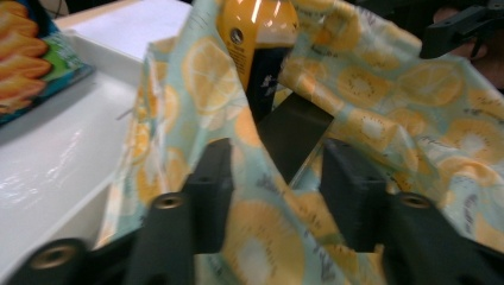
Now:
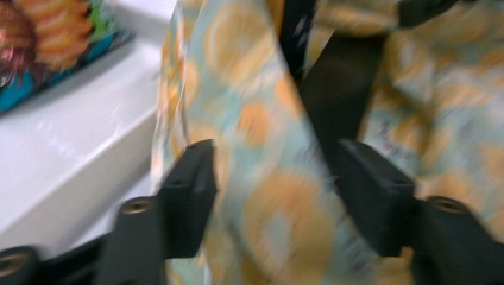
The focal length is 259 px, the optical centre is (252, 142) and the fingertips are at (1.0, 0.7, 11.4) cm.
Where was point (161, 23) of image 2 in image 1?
[123, 57]
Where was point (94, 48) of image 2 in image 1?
[52, 85]
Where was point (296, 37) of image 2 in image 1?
[264, 87]
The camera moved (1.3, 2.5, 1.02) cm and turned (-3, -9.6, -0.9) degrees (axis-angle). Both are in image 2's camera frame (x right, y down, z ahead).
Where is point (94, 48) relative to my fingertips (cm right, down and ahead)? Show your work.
In image 1: (52, 85)
Lens distortion: small
With the camera's turn undone = (52, 85) rotated by (3, 9.6, 0.9) degrees = (113, 75)
Disparity in y = 75 - 48 = 27 px
Pixels from centre = 75 - 142 = -67 px
Depth = (focal length * move down - pixels from centre * move ahead) / disparity = (259 * 2.5 - (-67) * 1.02) / 27 = (647.5 - (-68.34)) / 27 = 715.84 / 27 = 26.5 cm
Right of the camera ≈ -16.4 cm
Down from the camera ≈ -9.8 cm
From the fingertips = (right, down, depth) - fingertips = (-16.4, -9.8, 26.5) - (1.0, 0.7, 11.4) = (-17.4, -10.5, 15.1) cm
Between the fingers? no
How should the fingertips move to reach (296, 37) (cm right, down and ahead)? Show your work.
In image 1: (264, 87)
Lens distortion: small
With the camera's turn undone = (264, 87) rotated by (3, 9.6, 0.9) degrees = (310, 72)
Disparity in y = 72 - 37 = 35 px
Pixels from centre = 72 - 142 = -70 px
Depth = (focal length * move down - pixels from centre * move ahead) / disparity = (259 * 2.5 - (-70) * 1.02) / 35 = (647.5 - (-71.4)) / 35 = 718.9 / 35 = 20.5 cm
Right of the camera = (x - centre x) * depth / focal length = (296 - 252) * 20.5 / 259 = 3.5 cm
Down from the camera = (y - centre y) * depth / focal length = (37 - 142) * 20.5 / 259 = -8.3 cm
From the fingertips = (right, down, depth) - fingertips = (3.5, -8.3, 20.5) - (1.0, 0.7, 11.4) = (2.5, -9.0, 9.1) cm
Between the fingers? no
